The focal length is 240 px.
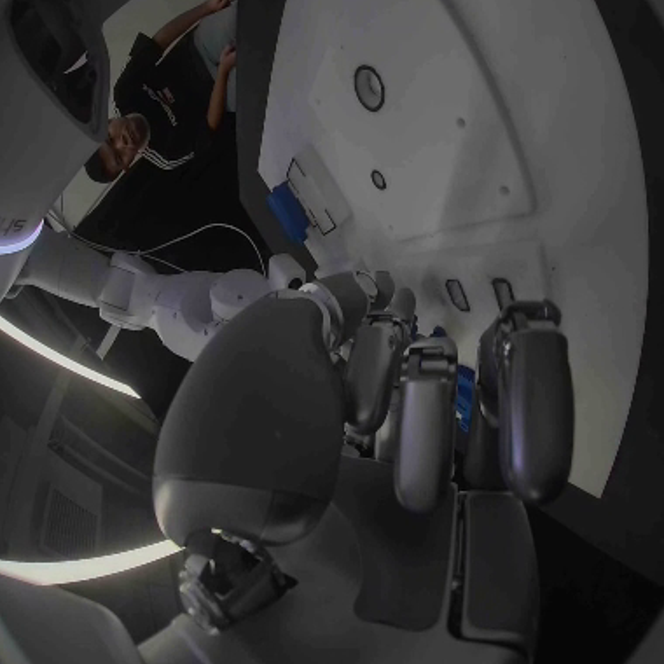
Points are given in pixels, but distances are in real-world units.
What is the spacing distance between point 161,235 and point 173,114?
0.485 m

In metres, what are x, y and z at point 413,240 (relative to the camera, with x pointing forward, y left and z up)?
(0.165, -0.061, 0.054)

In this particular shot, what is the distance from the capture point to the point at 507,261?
3.92 inches

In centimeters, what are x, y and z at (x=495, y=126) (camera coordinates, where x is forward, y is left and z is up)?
(6.6, -6.5, 6.4)

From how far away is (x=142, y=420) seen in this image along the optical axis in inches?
86.04

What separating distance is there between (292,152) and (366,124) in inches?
5.17

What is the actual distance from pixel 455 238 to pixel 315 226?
0.200m

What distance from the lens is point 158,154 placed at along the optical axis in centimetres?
81.8

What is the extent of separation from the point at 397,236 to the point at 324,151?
88 mm

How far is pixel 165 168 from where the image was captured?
866mm

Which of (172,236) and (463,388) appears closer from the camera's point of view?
(463,388)

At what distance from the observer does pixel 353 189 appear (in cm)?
18.4

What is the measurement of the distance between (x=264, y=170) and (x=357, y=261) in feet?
0.607

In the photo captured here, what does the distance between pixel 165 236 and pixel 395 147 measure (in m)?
1.234

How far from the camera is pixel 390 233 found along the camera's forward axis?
0.555ft

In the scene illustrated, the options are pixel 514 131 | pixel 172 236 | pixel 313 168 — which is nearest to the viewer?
pixel 514 131

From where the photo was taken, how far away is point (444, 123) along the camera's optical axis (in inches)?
3.25

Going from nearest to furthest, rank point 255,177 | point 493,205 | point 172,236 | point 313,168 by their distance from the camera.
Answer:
point 493,205, point 313,168, point 255,177, point 172,236

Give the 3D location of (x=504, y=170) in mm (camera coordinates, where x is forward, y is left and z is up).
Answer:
(74, -73, 54)

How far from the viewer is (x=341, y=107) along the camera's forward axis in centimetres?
12.3

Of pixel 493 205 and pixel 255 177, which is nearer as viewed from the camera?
pixel 493 205

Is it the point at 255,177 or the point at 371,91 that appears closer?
the point at 371,91

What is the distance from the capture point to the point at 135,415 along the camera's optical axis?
2140 millimetres
